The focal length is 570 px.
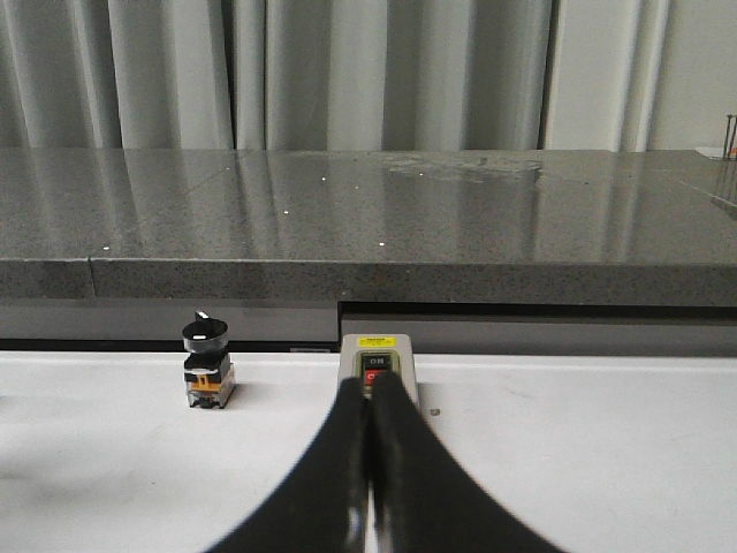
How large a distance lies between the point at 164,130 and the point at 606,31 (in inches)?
33.70

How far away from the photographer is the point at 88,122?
114.1cm

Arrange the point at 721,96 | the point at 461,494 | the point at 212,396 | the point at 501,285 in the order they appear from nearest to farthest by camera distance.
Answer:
1. the point at 461,494
2. the point at 212,396
3. the point at 501,285
4. the point at 721,96

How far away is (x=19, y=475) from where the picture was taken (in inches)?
15.39

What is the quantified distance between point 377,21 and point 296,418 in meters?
0.824

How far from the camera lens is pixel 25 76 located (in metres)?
1.096

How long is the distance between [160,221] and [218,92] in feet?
1.717

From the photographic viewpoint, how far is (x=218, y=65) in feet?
3.486

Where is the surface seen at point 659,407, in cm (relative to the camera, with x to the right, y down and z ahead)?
(23.7, 11.6, 46.1)

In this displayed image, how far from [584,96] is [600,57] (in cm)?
7.1

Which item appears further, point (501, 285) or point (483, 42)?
point (483, 42)

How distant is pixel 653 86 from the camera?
1.029m

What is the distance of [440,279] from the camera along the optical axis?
1.668 feet

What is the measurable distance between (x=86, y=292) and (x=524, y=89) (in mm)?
867

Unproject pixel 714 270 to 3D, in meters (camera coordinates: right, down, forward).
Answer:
(0.301, 0.006, 0.492)

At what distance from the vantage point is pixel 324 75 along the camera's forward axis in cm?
111.5

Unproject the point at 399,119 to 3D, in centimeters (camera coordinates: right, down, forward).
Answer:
(6.9, -28.9, 114.2)

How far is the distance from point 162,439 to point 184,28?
33.49 inches

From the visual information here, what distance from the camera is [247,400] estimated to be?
47.3cm

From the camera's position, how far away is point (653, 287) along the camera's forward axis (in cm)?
50.0

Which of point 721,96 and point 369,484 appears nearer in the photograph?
point 369,484

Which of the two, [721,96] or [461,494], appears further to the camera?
[721,96]

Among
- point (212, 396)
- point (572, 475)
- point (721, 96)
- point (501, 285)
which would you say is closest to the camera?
point (572, 475)
